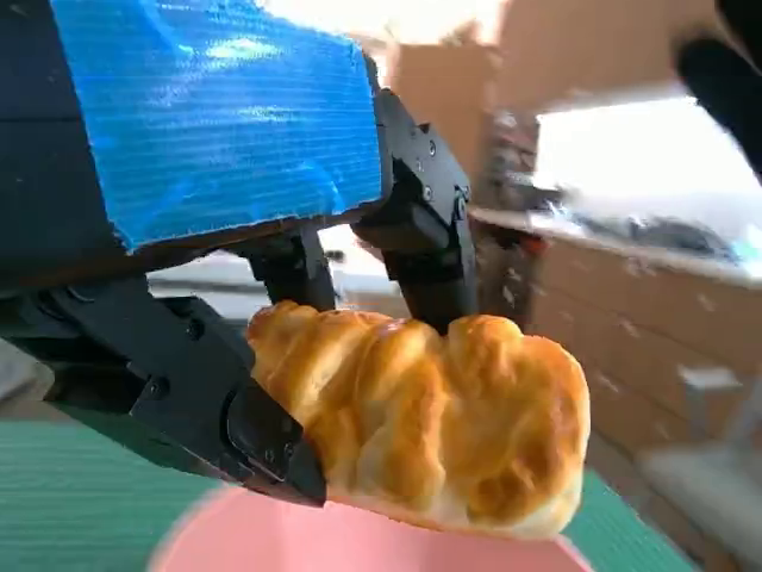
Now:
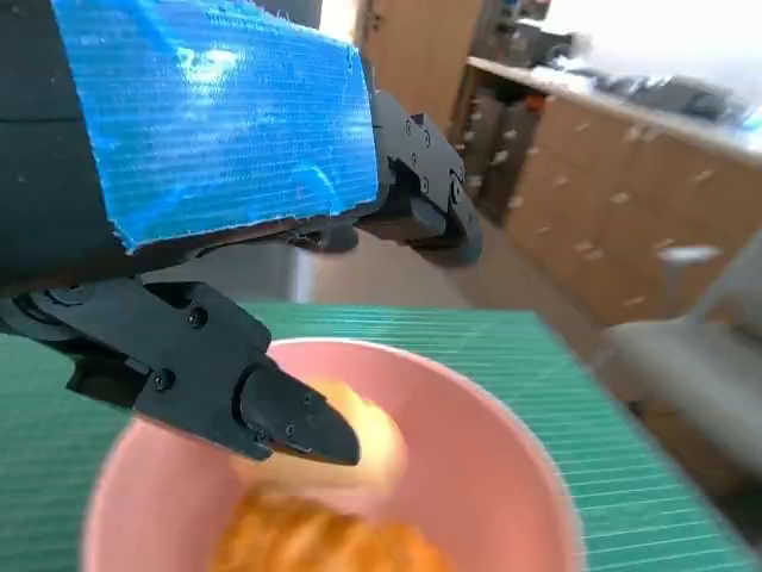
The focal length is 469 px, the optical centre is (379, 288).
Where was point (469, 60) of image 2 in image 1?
[469, 213]
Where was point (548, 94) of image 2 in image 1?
[545, 237]
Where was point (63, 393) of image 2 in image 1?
[80, 521]
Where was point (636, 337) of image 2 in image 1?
[677, 473]
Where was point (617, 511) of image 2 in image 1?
out of view
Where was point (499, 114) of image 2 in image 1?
[501, 258]
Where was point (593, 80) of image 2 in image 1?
[585, 224]
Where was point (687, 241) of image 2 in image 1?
[706, 368]
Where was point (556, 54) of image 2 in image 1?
[547, 204]
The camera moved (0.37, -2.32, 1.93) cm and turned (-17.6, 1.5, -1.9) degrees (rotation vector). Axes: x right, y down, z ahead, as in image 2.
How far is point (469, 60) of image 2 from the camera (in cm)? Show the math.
Same point in image 1: (469, 213)
Lens distortion: small
With the camera's turn undone = (469, 213) rotated by (17.6, -1.5, 1.9) degrees = (470, 56)
Shift in y = 56 - 60 = -4 px, too small to triangulate
Depth by eye ≈ 302.6 cm
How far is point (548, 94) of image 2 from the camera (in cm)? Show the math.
Same point in image 1: (545, 237)
Lens distortion: small
With the camera's turn undone = (545, 237) rotated by (17.6, -1.5, 1.9) degrees = (549, 88)
Shift in y = 88 - 94 = -6 px, too small to triangulate
Depth by eye ≈ 242.7 cm
